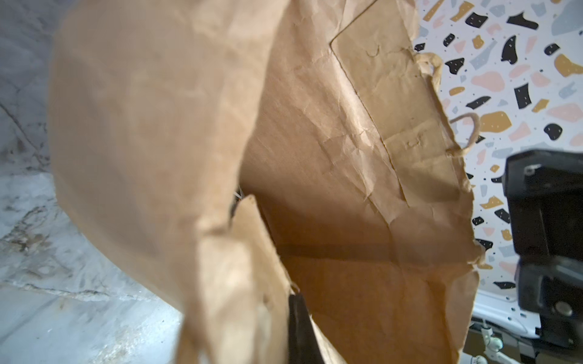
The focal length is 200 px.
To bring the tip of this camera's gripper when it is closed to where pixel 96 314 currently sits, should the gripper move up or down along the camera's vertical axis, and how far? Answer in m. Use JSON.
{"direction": "down", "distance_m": 0.080}

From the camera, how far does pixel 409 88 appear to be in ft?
0.452

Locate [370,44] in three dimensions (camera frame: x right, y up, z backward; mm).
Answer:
(51, 83, -126)

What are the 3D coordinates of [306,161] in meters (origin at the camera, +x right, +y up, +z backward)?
(0.018, 0.025, -0.202)

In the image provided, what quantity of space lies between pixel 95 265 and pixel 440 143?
0.359m

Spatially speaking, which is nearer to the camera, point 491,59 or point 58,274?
point 58,274

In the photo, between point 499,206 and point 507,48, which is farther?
point 499,206

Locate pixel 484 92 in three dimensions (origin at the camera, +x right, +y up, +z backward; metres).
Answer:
(0.528, 0.243, -0.548)

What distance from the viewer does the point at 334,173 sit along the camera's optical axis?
20.3 centimetres

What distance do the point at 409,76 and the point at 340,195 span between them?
11.1 cm

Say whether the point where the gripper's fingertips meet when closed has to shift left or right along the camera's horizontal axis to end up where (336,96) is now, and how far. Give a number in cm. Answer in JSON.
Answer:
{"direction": "right", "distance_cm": 3.7}

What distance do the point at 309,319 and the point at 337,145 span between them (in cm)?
14.2

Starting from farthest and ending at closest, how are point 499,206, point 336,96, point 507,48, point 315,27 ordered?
point 499,206 > point 507,48 > point 336,96 > point 315,27

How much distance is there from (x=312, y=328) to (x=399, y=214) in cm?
16.2

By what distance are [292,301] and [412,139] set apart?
144 millimetres

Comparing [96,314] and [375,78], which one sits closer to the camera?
[375,78]

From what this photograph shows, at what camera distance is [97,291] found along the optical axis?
0.747ft

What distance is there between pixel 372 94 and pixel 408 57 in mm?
28

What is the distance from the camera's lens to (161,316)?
0.869ft

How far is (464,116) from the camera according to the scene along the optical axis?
1.919 feet

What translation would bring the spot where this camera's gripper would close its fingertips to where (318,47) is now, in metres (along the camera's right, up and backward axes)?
(0.019, 0.138, -0.039)

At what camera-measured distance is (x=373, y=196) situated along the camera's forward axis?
7.88 inches

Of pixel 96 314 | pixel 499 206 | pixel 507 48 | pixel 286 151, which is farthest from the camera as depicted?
pixel 499 206

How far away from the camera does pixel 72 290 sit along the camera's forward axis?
0.706 ft

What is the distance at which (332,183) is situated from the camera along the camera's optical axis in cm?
20.7

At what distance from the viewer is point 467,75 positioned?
55.9cm

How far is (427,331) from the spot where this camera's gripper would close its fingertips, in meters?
0.136
